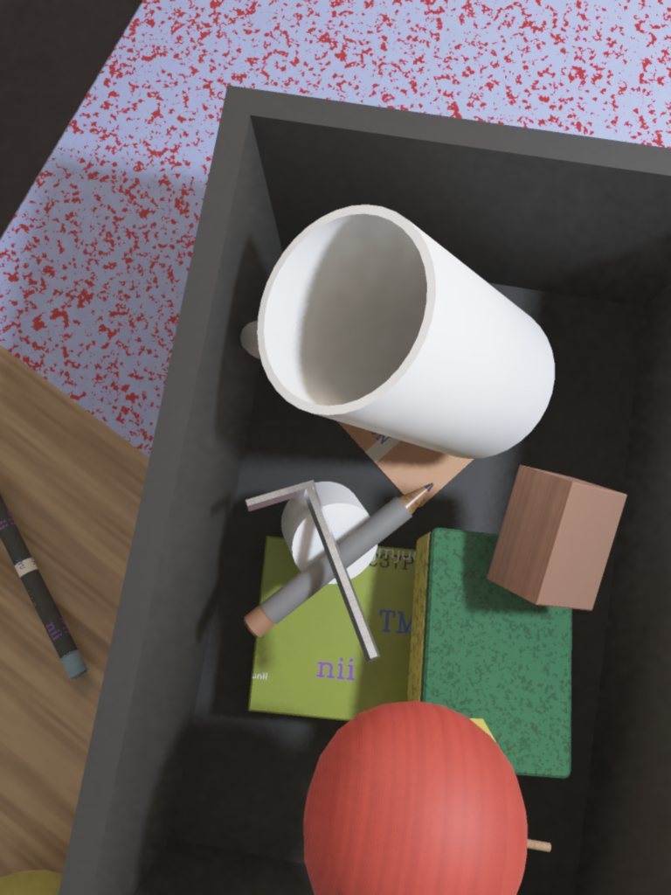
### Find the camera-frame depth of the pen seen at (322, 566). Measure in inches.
11.4

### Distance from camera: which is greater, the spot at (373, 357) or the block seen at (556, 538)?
spot at (373, 357)

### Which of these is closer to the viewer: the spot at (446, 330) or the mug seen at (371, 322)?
spot at (446, 330)

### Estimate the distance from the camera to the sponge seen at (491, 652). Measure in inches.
11.3

